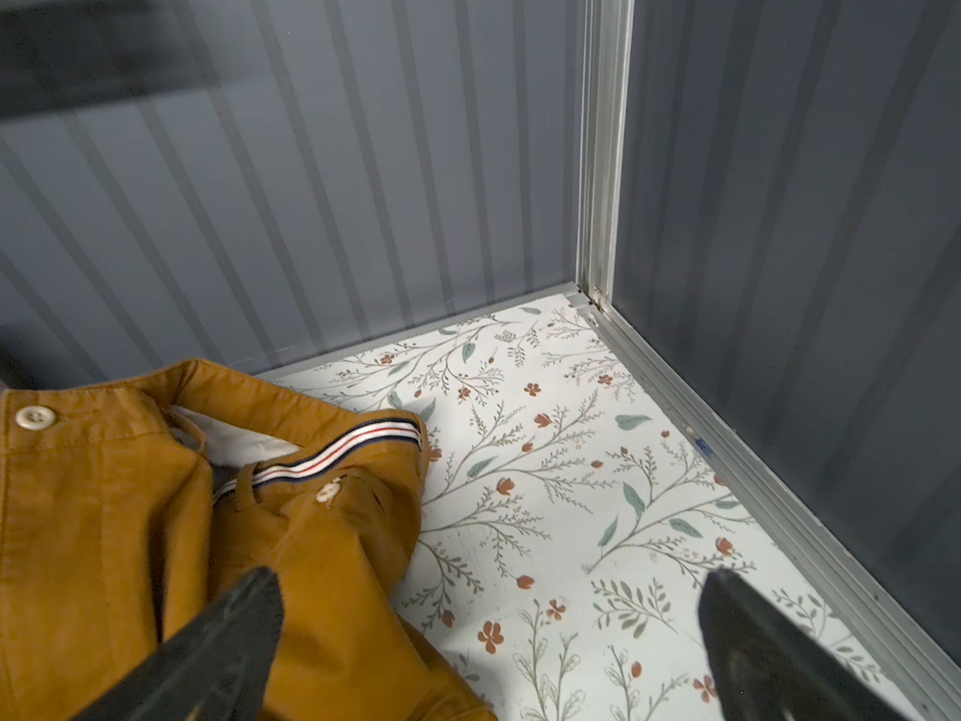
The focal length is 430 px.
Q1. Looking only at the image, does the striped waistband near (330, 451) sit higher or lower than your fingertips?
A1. Higher

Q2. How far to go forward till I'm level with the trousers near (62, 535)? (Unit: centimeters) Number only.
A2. 9.0

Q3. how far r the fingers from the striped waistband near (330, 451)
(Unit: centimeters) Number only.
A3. 29.5

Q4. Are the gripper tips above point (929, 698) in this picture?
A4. Yes

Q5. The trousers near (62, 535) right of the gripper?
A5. No

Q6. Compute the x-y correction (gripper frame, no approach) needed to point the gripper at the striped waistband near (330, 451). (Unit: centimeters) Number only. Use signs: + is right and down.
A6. (-13.7, 14.4)

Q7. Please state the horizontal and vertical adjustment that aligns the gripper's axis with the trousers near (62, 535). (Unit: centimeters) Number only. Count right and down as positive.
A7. (-21.7, 8.9)

